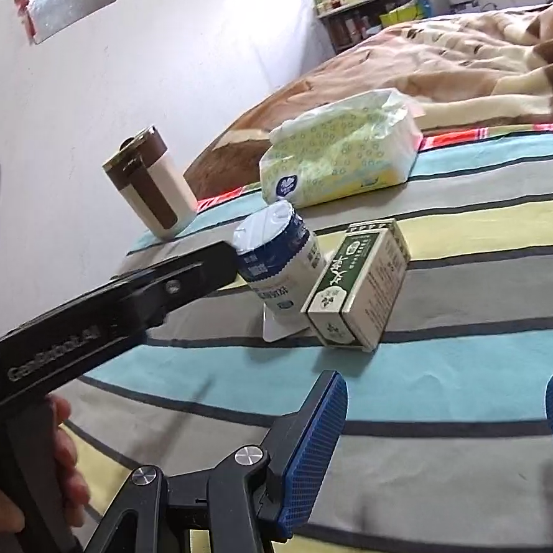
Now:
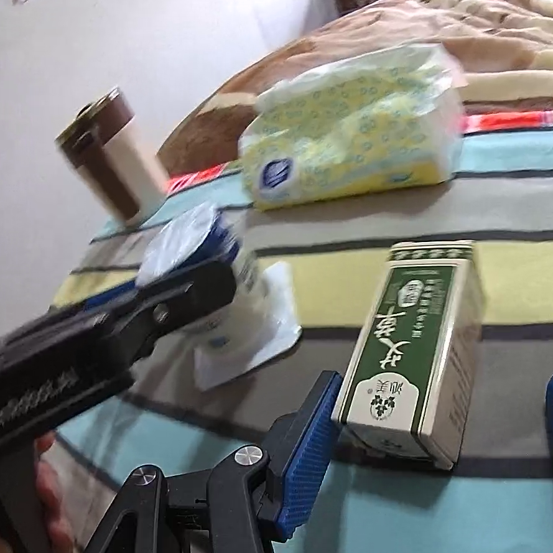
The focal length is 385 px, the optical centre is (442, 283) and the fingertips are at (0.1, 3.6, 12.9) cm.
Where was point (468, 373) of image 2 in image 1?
[383, 288]
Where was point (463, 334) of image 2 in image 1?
[380, 268]
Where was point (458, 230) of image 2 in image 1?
[405, 212]
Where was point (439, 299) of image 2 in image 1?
[367, 249]
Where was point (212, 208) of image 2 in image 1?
[235, 218]
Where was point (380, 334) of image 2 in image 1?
[332, 269]
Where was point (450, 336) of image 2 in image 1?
[369, 268]
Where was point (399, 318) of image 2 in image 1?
[344, 260]
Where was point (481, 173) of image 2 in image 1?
[428, 176]
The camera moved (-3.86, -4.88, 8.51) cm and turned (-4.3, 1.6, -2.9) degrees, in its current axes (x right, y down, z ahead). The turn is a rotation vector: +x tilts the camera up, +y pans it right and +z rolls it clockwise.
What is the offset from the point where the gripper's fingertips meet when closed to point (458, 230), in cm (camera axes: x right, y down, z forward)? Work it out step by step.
Match in image 1: (405, 212)
Lens distortion: small
Corrected for the turn = (405, 212) rotated by (4.3, -1.6, 2.9) degrees = (398, 179)
Shift in x = 398 - 458 = -60 px
Pixels from centre = 398 - 442 = -44 px
Depth = (focal length × move right - pixels from centre × move ahead) / shift = (385 × (-3.86) - (-44) × 8.51) / (-60) = (-1486.1 - (-374.44)) / (-60) = -1111.66 / (-60) = 18.5 cm
Right of the camera = (x - centre x) × depth / focal length = (458 - 442) × 18.5 / 385 = 0.8 cm
Down from the camera = (y - centre y) × depth / focal length = (230 - 283) × 18.5 / 385 = -2.5 cm
From the fingertips = (right, down, depth) - fingertips = (0.8, -2.5, 18.5) - (0.1, 3.6, 12.9) = (0.7, -6.1, 5.6) cm
Would the fingertips close on that exact spot? no
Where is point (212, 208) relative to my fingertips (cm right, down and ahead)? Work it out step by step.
Match in image 1: (235, 218)
Lens distortion: too large to triangulate
Depth ≈ 13.4 cm
Right of the camera ≈ -9.3 cm
Down from the camera ≈ -3.0 cm
From the fingertips = (right, down, depth) - fingertips = (-9.3, -3.0, 13.4) - (0.1, 3.6, 12.9) = (-9.4, -6.6, 0.5) cm
Would the fingertips close on that exact spot? no
